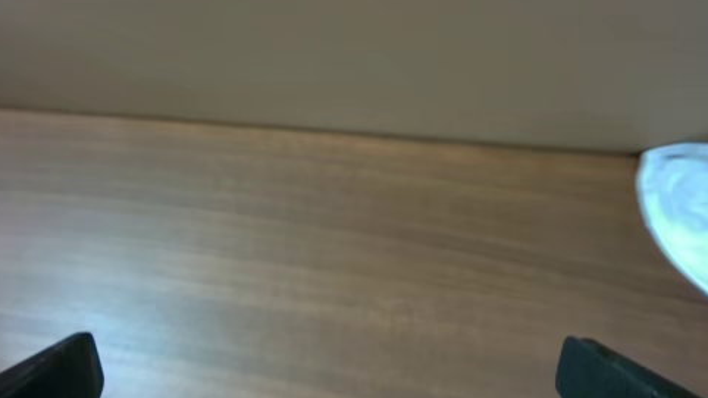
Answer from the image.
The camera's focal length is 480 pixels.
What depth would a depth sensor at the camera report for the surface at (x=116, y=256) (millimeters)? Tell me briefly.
437 mm from the camera.
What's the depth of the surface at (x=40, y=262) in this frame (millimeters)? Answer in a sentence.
The depth is 441 mm.
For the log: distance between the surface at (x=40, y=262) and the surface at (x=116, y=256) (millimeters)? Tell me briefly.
Looks like 77 mm.
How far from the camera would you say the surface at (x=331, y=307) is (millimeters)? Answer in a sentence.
It's about 398 mm away.
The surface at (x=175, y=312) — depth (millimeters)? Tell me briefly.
408 mm, roughly.
